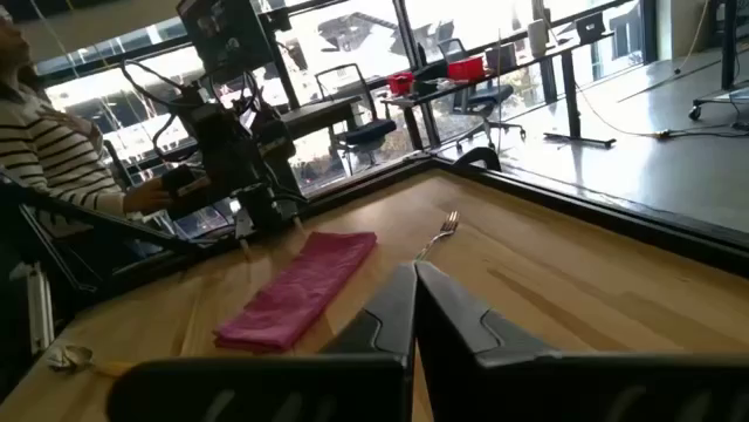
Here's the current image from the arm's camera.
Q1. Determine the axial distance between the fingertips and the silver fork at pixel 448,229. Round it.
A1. 41 centimeters

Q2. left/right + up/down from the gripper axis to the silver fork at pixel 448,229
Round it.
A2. right by 9 centimeters / down by 16 centimeters

